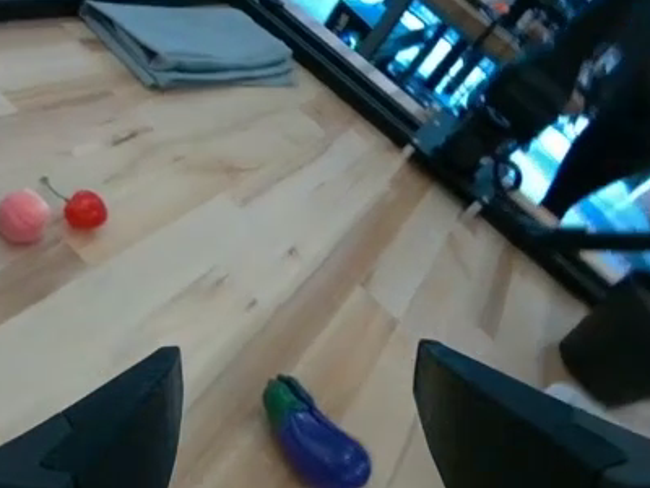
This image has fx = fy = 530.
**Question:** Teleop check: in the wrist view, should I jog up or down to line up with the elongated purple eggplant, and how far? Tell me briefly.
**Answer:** Just 13.2 cm down.

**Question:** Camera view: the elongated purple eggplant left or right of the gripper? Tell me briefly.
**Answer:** Confirmed: right.

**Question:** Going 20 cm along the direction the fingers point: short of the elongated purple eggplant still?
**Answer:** nope

